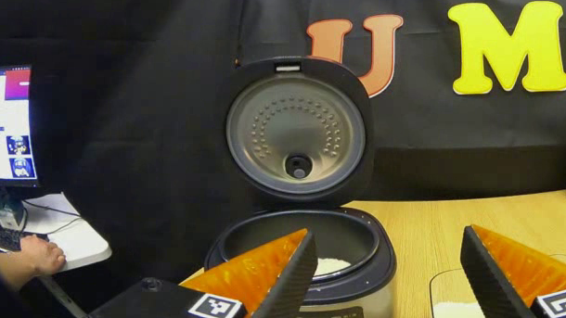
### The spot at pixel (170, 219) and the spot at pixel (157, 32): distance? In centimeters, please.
~65 cm

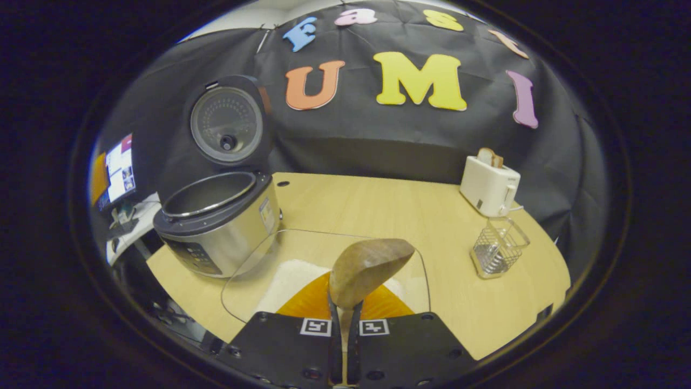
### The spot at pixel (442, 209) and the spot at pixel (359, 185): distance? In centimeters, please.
~33 cm

